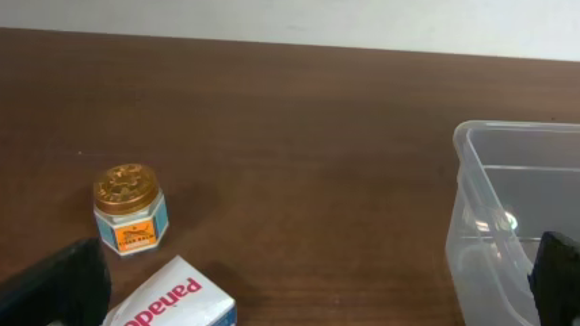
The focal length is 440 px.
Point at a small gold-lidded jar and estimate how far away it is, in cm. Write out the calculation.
Position in the image: (129, 196)
Opposite edges: (119, 165), (140, 251)
Span in the image = √((140 − 119)² + (251 − 165)²) = 89 px
Physical span ≈ 5.8 cm
Depth = focal length × physical span ÷ span in the image = 440 × 5.8 ÷ 89 = 28.7 cm
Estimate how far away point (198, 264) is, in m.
0.291
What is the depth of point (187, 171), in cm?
37.4
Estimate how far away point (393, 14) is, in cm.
61.1
